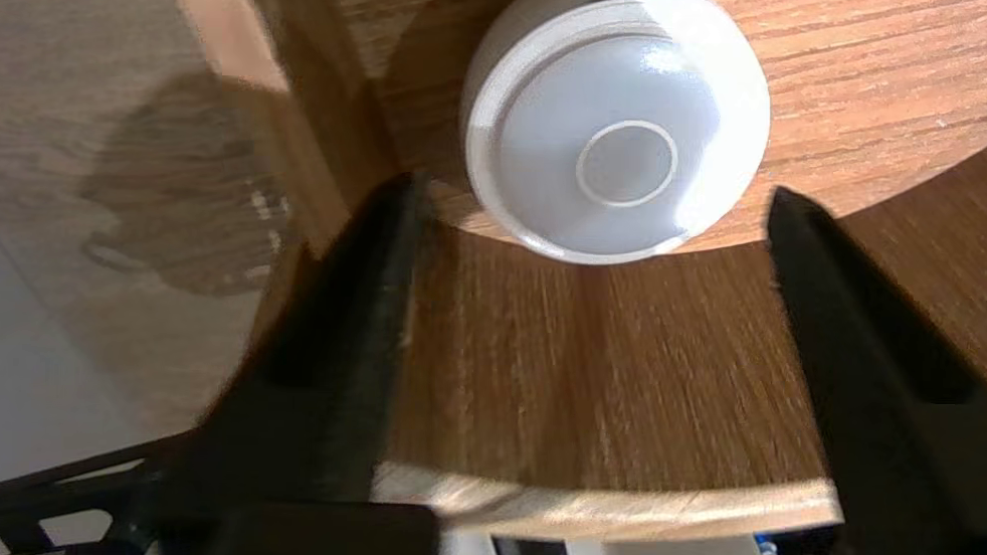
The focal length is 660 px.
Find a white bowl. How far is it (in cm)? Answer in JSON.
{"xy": [617, 108], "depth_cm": 15.9}
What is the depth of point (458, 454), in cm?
17.4
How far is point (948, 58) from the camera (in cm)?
22.4
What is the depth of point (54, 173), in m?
0.792
